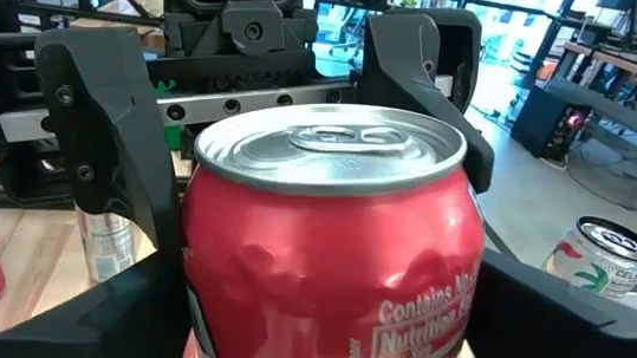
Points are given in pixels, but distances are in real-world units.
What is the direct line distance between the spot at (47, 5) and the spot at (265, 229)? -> About 182.7cm
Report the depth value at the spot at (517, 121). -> About 344.5cm
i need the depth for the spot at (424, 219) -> About 7.0cm
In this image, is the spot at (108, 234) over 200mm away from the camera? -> Yes
